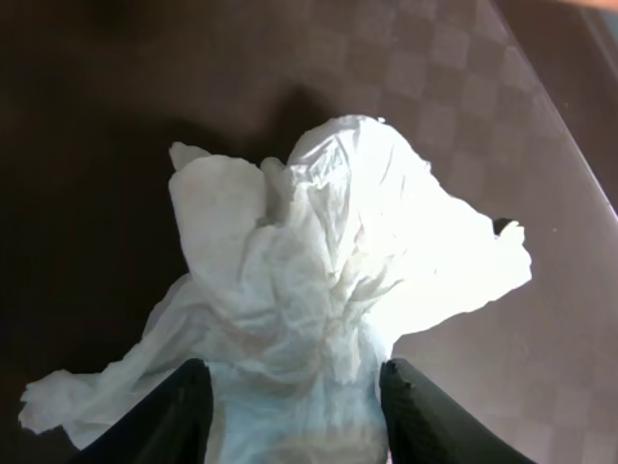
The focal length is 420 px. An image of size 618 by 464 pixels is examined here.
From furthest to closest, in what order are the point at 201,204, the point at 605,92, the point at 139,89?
the point at 605,92, the point at 139,89, the point at 201,204

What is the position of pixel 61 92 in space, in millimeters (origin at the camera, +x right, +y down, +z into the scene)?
(-64, -36, 105)

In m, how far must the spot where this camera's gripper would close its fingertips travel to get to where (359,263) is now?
0.03

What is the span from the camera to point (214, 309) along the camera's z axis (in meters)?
0.09

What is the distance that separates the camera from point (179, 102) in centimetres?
11.1

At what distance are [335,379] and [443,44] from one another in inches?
4.09

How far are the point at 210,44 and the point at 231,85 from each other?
0.01m

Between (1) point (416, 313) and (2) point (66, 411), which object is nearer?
(2) point (66, 411)

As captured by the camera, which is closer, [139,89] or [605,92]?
[139,89]

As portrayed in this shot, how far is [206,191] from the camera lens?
0.09m

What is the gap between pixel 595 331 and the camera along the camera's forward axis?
0.14 meters

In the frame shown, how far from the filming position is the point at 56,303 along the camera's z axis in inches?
4.03

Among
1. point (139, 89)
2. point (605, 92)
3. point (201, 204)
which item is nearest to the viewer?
point (201, 204)

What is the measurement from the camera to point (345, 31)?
0.12m

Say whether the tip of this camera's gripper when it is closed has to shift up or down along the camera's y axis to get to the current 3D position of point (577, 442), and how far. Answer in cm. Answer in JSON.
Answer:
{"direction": "down", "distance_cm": 3.3}

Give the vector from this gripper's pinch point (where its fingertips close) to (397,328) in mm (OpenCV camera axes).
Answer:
(28, -9, 15)

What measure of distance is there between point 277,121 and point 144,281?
56 mm

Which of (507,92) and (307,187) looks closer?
(307,187)

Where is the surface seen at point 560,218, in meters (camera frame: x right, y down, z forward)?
(0.081, -0.004, 0.137)

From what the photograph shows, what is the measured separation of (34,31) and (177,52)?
0.04m

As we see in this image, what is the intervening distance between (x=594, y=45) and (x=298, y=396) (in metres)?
0.13

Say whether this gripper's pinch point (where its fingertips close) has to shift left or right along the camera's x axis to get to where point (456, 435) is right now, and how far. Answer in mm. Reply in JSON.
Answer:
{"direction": "right", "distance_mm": 26}

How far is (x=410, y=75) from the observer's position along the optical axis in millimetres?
127

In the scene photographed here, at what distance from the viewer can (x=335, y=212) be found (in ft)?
0.30

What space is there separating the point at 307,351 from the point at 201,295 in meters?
0.03

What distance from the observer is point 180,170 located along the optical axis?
8.6 cm

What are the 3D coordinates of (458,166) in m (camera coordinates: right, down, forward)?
(0.046, -0.020, 0.129)
